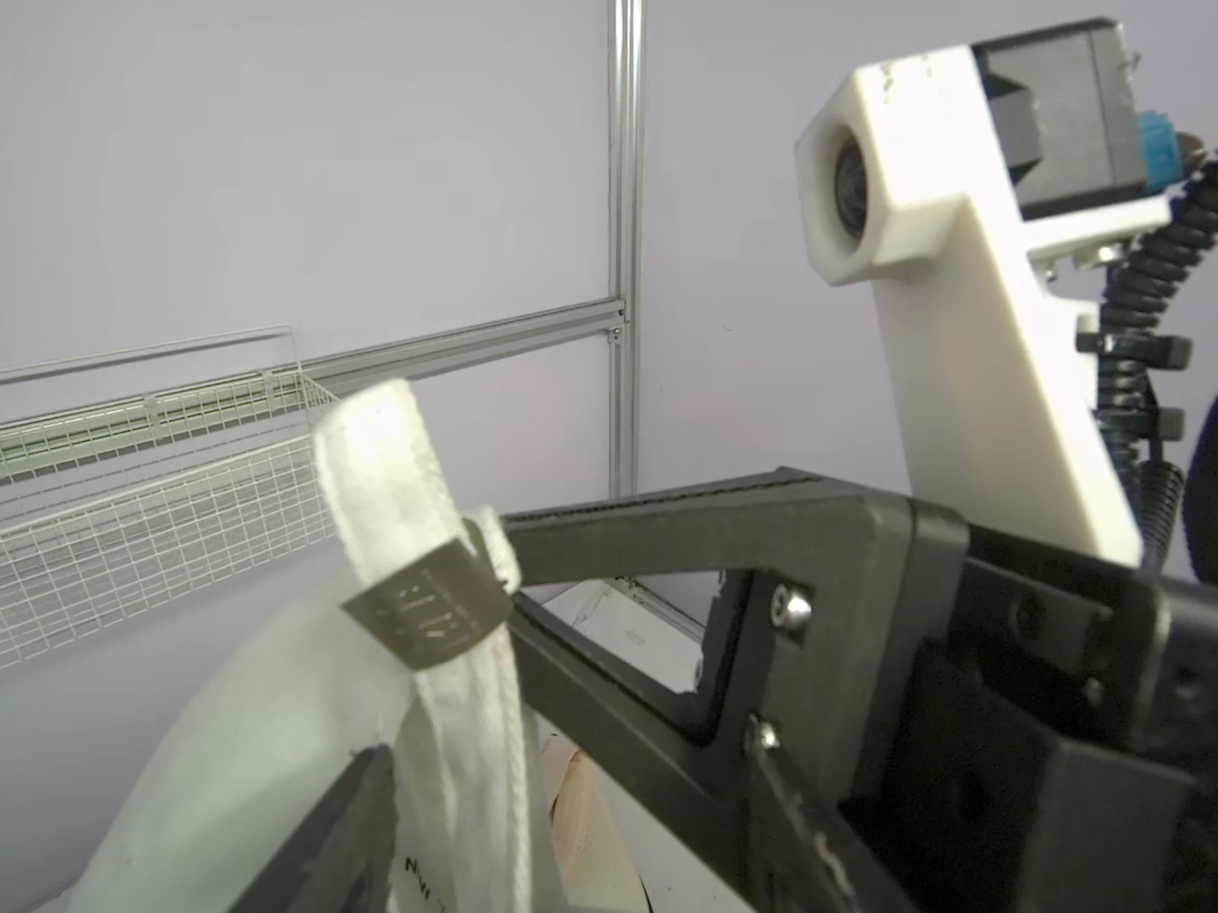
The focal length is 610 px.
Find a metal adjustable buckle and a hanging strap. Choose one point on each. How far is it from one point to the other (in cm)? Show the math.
Metal adjustable buckle: pixel (428, 623), depth ≈ 9.1 cm
Hanging strap: pixel (477, 807), depth ≈ 9.2 cm
Offset across the image ≈ 2.7 cm
Depth offset = 9.2 - 9.1 = 0.1 cm
Straight-line distance = sqrt(offset across the image^2 + depth offset^2) = sqrt(2.7^2 + 0.1^2) = 2.7 cm
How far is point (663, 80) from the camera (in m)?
0.729
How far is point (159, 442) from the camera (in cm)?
51.8
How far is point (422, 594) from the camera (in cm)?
9.0
